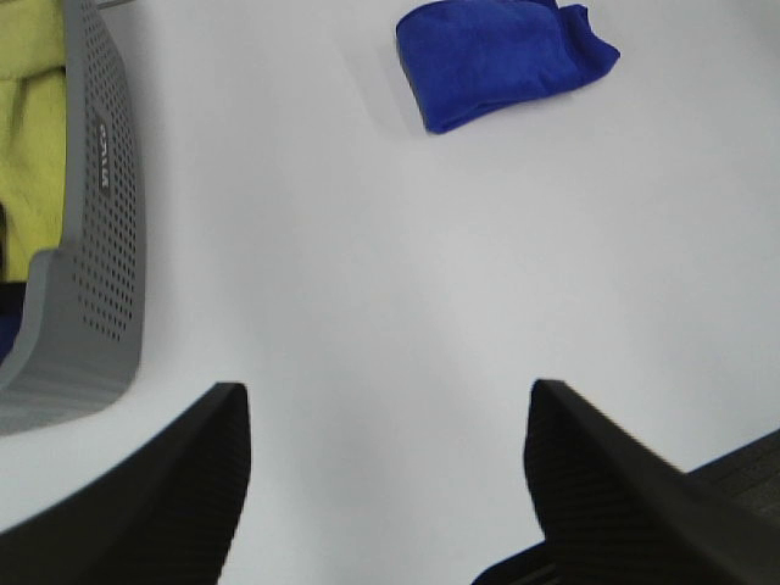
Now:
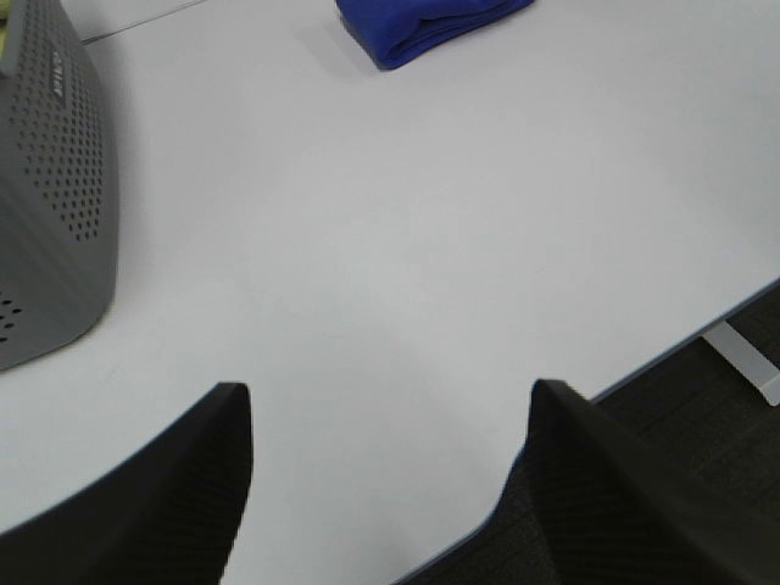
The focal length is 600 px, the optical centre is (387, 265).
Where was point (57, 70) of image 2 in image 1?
[104, 150]
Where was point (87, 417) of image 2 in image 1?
hidden
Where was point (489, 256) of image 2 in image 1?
[490, 391]
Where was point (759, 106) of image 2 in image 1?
[767, 275]
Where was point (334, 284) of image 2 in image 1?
[348, 391]
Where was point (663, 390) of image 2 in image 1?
hidden
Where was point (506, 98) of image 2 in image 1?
[543, 204]
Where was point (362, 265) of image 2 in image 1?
[376, 375]
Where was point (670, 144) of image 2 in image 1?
[677, 301]
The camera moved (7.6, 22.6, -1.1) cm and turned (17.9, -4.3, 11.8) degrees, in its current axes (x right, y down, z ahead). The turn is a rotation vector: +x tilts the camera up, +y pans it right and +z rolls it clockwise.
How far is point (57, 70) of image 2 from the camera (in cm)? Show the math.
In image 1: (104, 150)
Lens distortion: small
Without the rotation = (104, 150) rotated by (-17.9, 4.3, -11.8) degrees = (158, 393)
Shift in y = 393 - 70 = 323 px
Pixels from centre = 393 - 265 = 128 px
Depth = (focal length * move down - pixels from centre * move ahead) / shift = (600 * 22.6 - 128 * (-1.1)) / 323 = (13560 - (-140.8)) / 323 = 13700.8 / 323 = 42.4 cm
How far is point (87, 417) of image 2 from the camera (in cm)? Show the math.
In image 1: hidden, so can't triangulate
Depth: about 38.7 cm
